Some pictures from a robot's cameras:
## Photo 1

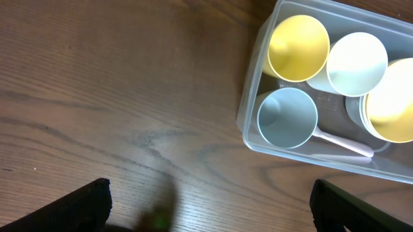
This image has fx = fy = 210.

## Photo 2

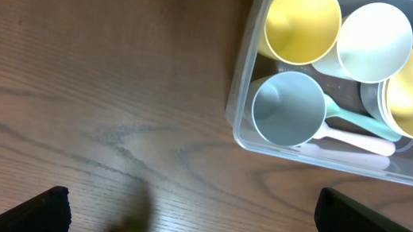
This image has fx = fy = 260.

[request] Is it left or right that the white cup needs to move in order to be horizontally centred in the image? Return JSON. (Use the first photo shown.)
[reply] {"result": "left"}
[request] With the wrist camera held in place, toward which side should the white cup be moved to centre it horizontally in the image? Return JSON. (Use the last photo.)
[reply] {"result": "left"}
